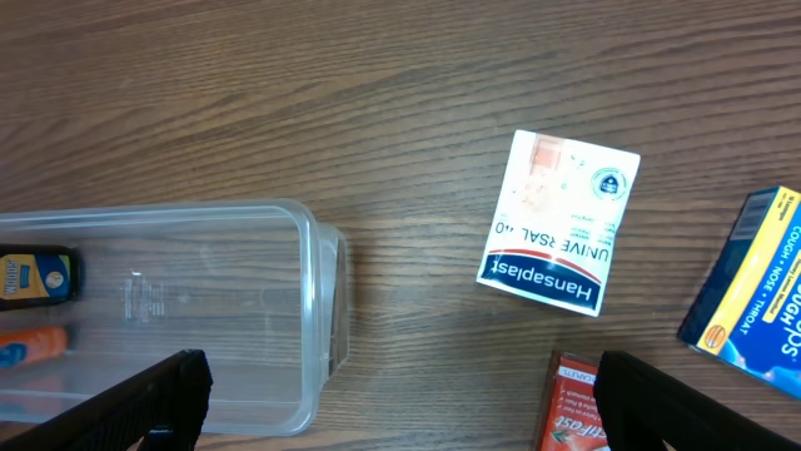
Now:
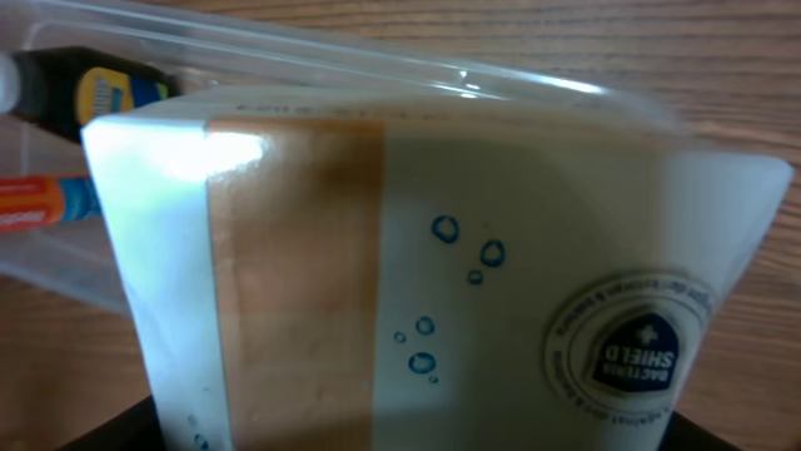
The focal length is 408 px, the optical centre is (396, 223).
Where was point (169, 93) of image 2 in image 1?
[70, 259]
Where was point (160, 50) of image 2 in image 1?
[63, 231]
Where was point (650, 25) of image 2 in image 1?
[361, 166]
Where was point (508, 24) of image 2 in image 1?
[280, 179]
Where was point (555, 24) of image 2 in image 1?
[307, 174]
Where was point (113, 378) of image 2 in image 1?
out of view
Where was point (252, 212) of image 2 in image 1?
out of view
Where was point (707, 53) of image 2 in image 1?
[397, 176]
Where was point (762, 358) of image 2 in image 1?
[491, 373]
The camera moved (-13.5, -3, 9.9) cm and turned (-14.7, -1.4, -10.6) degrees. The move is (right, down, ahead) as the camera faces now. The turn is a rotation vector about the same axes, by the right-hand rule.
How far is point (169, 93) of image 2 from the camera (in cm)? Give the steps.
In image 1: (70, 259)
Lens distortion: small
With the camera's turn undone = (70, 259) rotated by (14.7, 1.4, 10.6) degrees = (85, 94)
Shift in x = 85 - 169 = -84 px
Pixels from centre = 85 - 396 = -311 px
Depth = (focal length * move right - pixels from centre * move ahead) / shift = (408 * (-13.5) - (-311) * 9.9) / (-84) = (-5508 - (-3078.9)) / (-84) = -2429.1 / (-84) = 28.9 cm
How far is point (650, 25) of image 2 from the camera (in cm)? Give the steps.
In image 1: (361, 166)
Lens distortion: small
With the camera's turn undone = (361, 166) rotated by (14.7, 1.4, 10.6) degrees = (391, 48)
Shift in x = 391 - 650 = -259 px
Pixels from centre = 391 - 396 = -5 px
Depth = (focal length * move right - pixels from centre * move ahead) / shift = (408 * (-13.5) - (-5) * 9.9) / (-259) = (-5508 - (-49.5)) / (-259) = -5458.5 / (-259) = 21.1 cm
